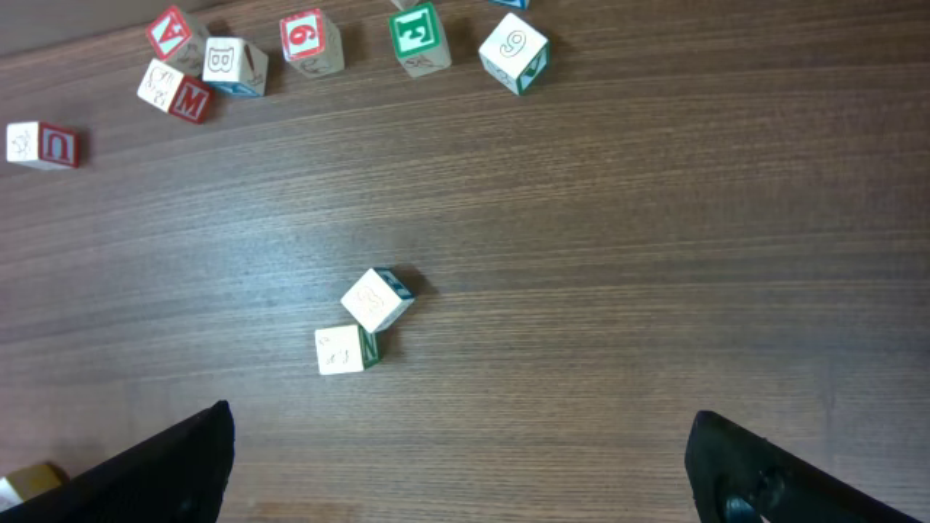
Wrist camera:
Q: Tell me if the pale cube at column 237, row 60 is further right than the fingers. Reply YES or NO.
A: NO
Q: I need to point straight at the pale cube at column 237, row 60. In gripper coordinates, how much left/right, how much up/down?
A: The alignment correction needed for the pale cube at column 237, row 60 in the end effector's frame is 15.3cm to the left and 6.3cm up.
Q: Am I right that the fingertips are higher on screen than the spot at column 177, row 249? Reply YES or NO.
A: NO.
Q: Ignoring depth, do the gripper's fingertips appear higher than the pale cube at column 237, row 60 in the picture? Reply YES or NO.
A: NO.
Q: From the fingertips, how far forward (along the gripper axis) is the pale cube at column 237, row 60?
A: I'd say 27.2cm.
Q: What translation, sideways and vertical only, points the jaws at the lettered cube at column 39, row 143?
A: Move the gripper 32.0cm to the left and 0.5cm up.
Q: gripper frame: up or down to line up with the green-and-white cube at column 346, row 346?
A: In the gripper's frame, pointing straight at the green-and-white cube at column 346, row 346 requires the gripper to move down.
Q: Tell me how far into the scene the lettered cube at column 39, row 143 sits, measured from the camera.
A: Somewhere near 35.3cm.
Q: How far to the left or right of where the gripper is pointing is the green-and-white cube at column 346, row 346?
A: Maybe 7.3cm to the left.
